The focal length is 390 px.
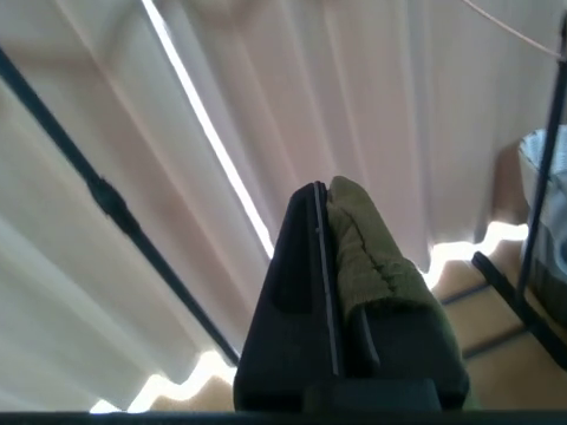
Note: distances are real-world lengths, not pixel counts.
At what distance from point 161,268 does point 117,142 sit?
0.24m

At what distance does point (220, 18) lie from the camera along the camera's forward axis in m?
0.61

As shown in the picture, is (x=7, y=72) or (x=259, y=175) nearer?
(x=7, y=72)

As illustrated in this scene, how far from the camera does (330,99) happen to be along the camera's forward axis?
735 mm

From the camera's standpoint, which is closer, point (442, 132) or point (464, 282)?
point (442, 132)

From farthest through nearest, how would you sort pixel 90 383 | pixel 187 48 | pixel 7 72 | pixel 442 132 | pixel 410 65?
pixel 90 383 > pixel 442 132 > pixel 410 65 > pixel 187 48 > pixel 7 72

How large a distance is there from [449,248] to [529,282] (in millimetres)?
232

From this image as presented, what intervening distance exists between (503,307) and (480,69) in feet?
2.13

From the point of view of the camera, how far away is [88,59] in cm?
60.7

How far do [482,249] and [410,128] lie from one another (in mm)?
583

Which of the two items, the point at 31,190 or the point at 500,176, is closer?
the point at 31,190

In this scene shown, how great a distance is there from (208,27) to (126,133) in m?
0.23

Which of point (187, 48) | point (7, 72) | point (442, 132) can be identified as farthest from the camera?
point (442, 132)

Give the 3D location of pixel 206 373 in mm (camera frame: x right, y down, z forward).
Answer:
(-240, 499, 1212)

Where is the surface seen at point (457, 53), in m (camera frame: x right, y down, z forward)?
(0.350, -0.321, 0.768)

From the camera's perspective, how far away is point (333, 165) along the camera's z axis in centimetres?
81.7

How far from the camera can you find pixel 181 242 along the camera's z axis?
2.874ft

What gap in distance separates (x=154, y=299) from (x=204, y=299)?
12.3 centimetres

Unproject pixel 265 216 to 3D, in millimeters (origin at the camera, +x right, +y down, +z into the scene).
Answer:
(-41, 8, 859)

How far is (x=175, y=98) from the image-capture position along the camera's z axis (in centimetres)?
63.9

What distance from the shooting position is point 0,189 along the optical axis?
657mm

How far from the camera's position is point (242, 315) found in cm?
112.7

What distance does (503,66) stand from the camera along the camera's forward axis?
0.81m
